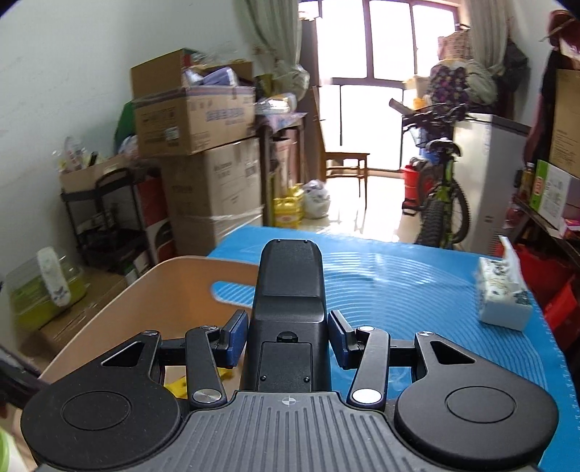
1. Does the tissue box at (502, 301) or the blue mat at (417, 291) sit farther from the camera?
the blue mat
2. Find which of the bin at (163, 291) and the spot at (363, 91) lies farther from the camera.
the spot at (363, 91)
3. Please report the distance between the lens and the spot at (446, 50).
158.6cm
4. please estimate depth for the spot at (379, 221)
187.9cm
